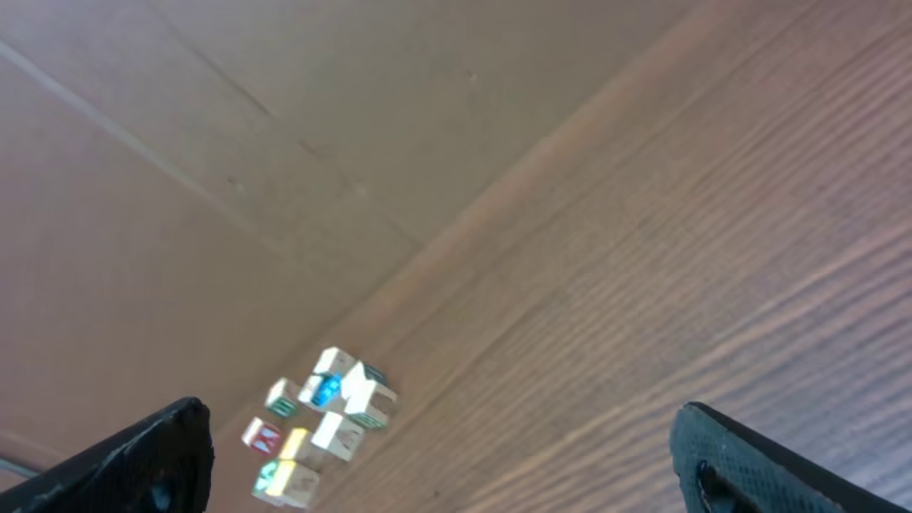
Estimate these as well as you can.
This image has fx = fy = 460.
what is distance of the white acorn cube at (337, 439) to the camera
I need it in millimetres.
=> 410
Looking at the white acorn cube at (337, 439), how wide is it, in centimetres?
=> 4.1
